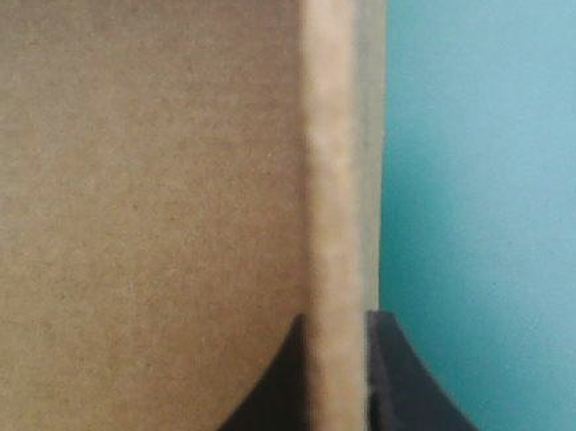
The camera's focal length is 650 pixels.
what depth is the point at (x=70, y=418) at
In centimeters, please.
Roughly 16.7 cm from the viewpoint.
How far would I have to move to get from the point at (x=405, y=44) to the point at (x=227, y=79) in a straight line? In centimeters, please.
It's about 15.0 cm.
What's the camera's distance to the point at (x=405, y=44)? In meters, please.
The camera is 0.281 m from the point at (x=405, y=44).
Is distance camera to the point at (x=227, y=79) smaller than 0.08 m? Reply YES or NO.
NO.
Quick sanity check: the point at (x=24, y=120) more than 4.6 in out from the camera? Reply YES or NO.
YES.
